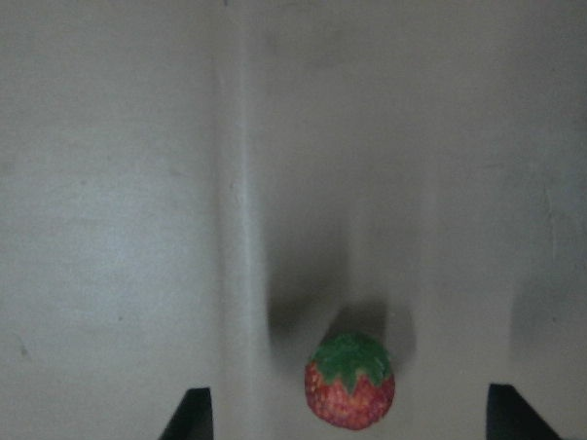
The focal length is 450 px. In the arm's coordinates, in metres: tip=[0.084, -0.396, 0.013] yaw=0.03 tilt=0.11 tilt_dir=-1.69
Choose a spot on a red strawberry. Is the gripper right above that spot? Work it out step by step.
Red strawberry: pixel (348, 377)
Where the gripper would land: (347, 399)
Offset right in the image ~ 0.000 m
Offset up in the image ~ 0.012 m
Image right, in the arm's axes = (cos(yaw), sin(yaw)) = (cos(0.03), sin(0.03)) = (1.000, 0.030)
Image up, in the arm's axes = (-sin(yaw), cos(yaw)) = (-0.030, 1.000)
Move = offset right * image right + offset up * image up = 0.000 * (1.000, 0.030) + 0.012 * (-0.030, 1.000) = (0.000, 0.012) m
Target = tip + move = (0.084, -0.396) + (0.000, 0.012) = (0.084, -0.384) m
Length of the move = sqrt(0.000**2 + 0.012**2) = 0.012 m
Lined up (within 0.02 m)? 0.012 < 0.02, so yes
